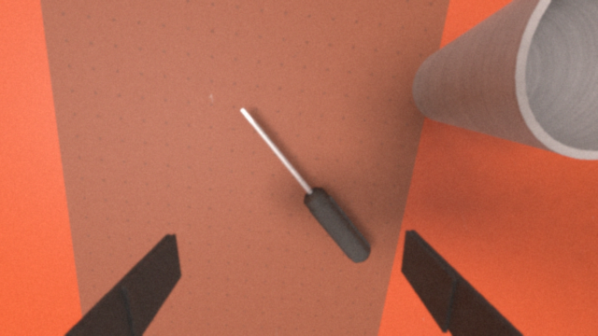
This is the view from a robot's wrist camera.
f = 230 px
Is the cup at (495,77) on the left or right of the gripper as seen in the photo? Right
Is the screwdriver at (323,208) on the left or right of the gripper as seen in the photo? Right
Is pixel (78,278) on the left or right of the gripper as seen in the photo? Left
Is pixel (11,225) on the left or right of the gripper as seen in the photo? Left
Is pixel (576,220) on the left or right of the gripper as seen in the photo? Right
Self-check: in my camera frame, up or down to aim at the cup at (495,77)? Up
